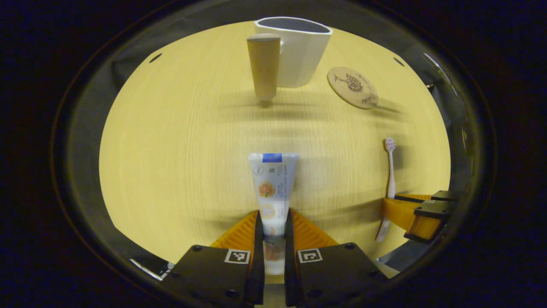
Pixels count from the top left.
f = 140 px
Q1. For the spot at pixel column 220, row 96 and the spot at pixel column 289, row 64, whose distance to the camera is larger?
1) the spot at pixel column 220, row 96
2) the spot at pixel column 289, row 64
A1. 1)

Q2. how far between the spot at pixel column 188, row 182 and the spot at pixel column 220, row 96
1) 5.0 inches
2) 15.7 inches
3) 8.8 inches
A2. 1)

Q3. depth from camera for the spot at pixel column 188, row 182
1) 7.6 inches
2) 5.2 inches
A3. 2)

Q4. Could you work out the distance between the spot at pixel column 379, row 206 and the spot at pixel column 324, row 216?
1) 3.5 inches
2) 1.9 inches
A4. 1)

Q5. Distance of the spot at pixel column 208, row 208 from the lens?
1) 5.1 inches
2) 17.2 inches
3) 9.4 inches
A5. 1)

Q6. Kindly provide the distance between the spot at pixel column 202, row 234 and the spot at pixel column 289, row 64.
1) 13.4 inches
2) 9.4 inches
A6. 2)

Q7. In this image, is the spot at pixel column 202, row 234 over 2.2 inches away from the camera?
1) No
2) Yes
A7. 2)

